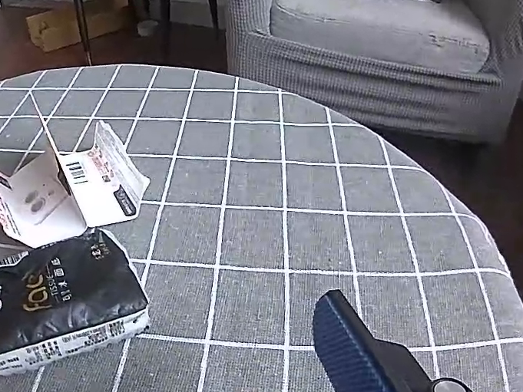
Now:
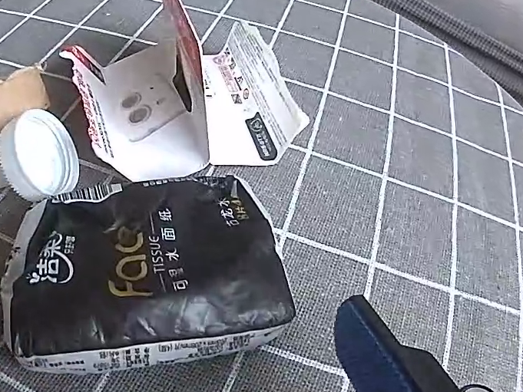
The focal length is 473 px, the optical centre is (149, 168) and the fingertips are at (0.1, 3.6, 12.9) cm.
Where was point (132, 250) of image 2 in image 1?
[37, 285]
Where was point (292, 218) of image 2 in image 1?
[154, 250]
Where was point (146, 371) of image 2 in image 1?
[63, 363]
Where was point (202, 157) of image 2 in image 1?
[83, 224]
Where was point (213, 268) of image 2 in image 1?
[90, 286]
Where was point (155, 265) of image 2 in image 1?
[52, 291]
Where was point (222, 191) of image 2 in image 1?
[93, 241]
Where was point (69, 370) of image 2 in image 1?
[13, 369]
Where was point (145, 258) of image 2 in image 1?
[45, 288]
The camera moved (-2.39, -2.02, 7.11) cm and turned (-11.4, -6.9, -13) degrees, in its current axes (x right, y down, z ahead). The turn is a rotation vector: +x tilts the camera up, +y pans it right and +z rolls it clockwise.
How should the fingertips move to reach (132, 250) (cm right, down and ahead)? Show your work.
Same point in image 1: (37, 285)
Lens distortion: small
Corrected for the turn = (37, 285) rotated by (11.4, 6.9, 13) degrees = (86, 167)
Disparity in y = 167 − 250 = -83 px
Pixels from centre = 167 − 168 = -1 px
Depth = (focal length × move down − pixels from centre × move ahead) ÷ disparity = (473 × (-2.02) − (-1) × 7.11) ÷ (-83) = (-955.46 − (-7.11)) ÷ (-83) = -948.35 ÷ (-83) = 11.4 cm
Right of the camera = (x − centre x) × depth ÷ focal length = (132 − 149) × 11.4 ÷ 473 = -0.4 cm
Down from the camera = (y − centre y) × depth ÷ focal length = (250 − 168) × 11.4 ÷ 473 = 2.0 cm
Offset = (right, down, depth) − fingertips = (-0.4, 2.0, 11.4) − (0.1, 3.6, 12.9) = (-0.5, -1.6, -1.5) cm
Between the fingers? no
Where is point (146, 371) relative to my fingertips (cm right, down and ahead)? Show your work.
Same point in image 1: (63, 363)
Lens distortion: noticeable, but triangulation still works here
Corrected for the turn = (63, 363) rotated by (11.4, 6.9, 13) degrees = (95, 242)
Disparity in y = 242 − 371 = -129 px
Pixels from centre = 242 − 168 = 74 px
Depth = (focal length × move down − pixels from centre × move ahead) ÷ disparity = (473 × (-2.02) − 74 × 7.11) ÷ (-129) = (-955.46 − 526.14) ÷ (-129) = -1481.6 ÷ (-129) = 11.5 cm
Right of the camera ≈ -0.1 cm
Down from the camera ≈ 5.3 cm
Offset = (right, down, depth) − fingertips = (-0.1, 5.3, 11.5) − (0.1, 3.6, 12.9) = (-0.2, 1.7, -1.4) cm
Between the fingers? maybe
